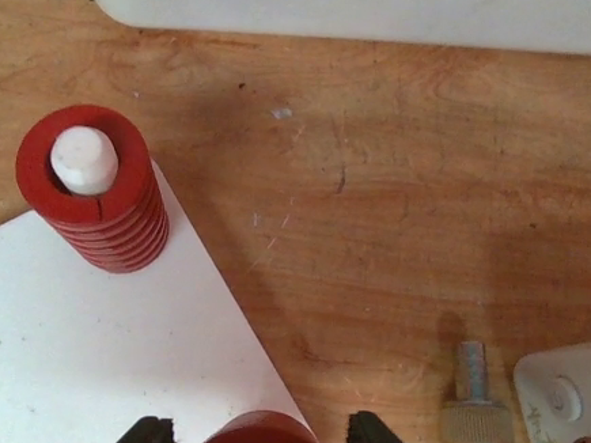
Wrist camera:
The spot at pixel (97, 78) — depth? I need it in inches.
7.7
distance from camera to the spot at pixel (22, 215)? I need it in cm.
16.2
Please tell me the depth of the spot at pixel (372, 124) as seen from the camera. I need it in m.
0.208
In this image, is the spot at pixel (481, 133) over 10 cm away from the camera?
Yep
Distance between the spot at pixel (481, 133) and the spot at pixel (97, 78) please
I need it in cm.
14.9
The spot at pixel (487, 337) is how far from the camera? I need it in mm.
190
